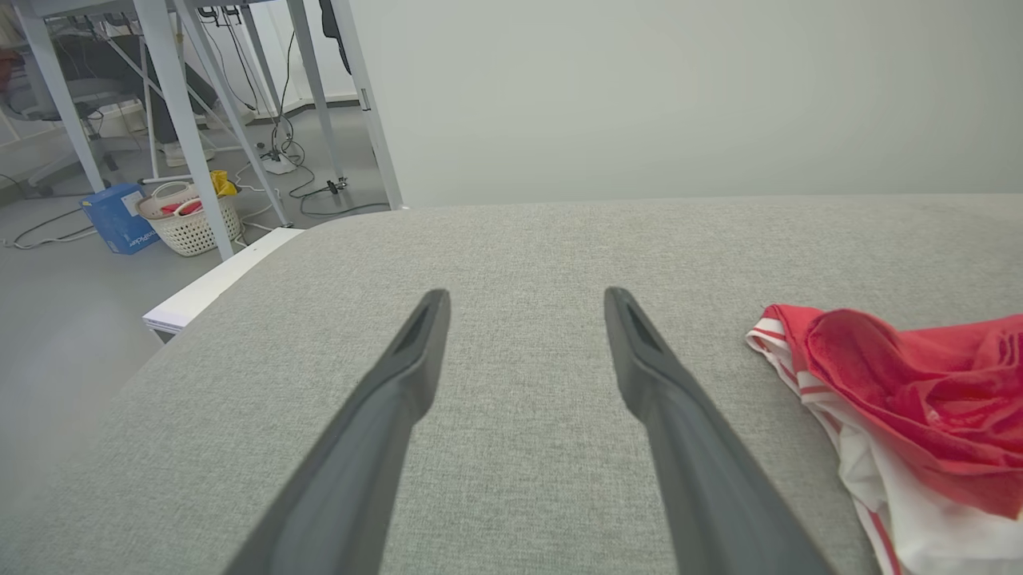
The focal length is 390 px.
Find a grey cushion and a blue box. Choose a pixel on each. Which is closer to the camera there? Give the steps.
Grey cushion: at (531, 496), depth ~ 18.2 cm
Blue box: at (108, 206), depth ~ 123.6 cm
Comparison: 18.2 < 123.6
Answer: grey cushion
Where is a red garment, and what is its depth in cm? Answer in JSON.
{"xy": [929, 380], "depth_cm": 15.2}
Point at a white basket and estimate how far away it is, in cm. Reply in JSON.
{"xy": [182, 230], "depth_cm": 119.3}
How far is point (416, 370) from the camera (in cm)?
7.7
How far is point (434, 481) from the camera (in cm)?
19.2
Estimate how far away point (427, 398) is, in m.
0.083
